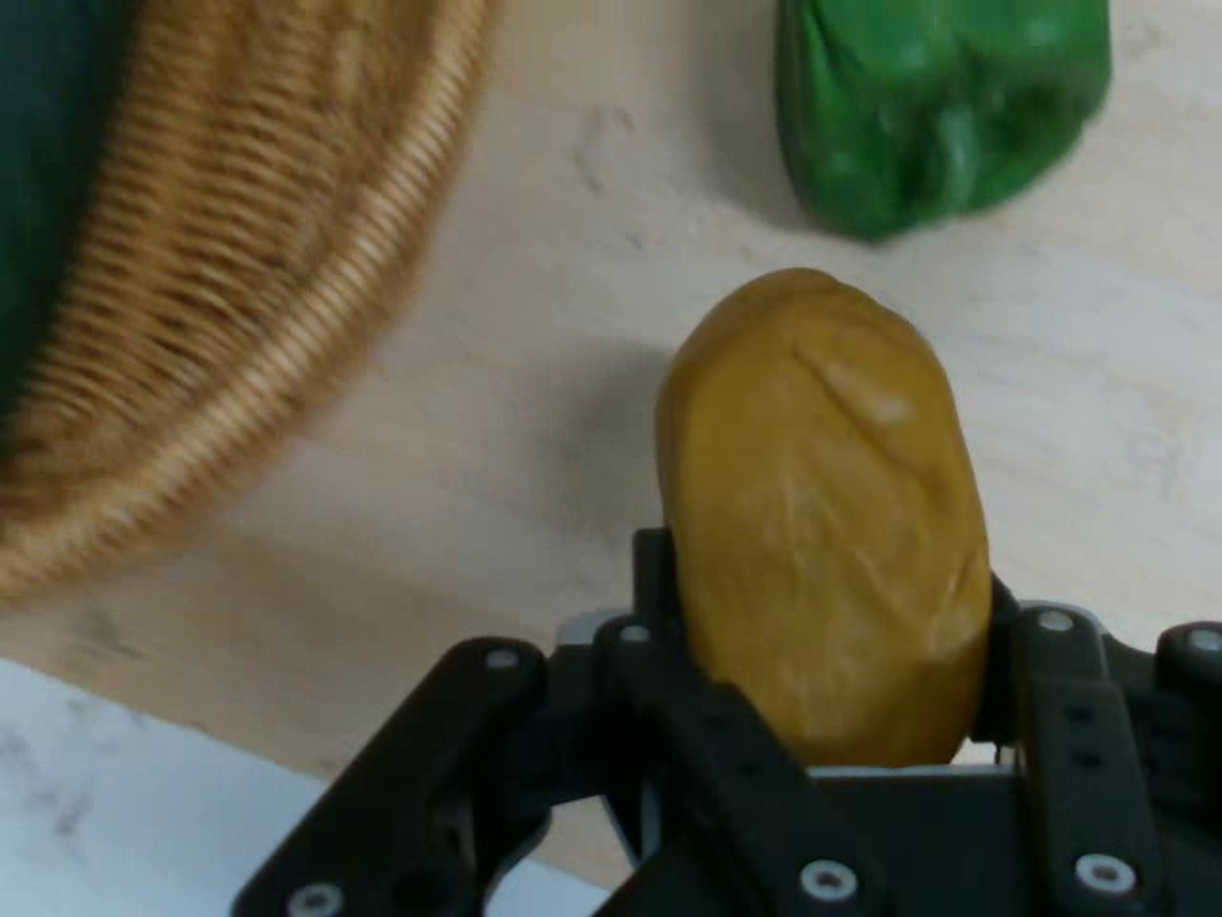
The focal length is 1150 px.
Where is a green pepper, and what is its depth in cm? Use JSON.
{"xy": [944, 96], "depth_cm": 23.3}
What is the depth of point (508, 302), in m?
0.265
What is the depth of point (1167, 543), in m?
0.247
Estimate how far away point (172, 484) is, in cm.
19.4
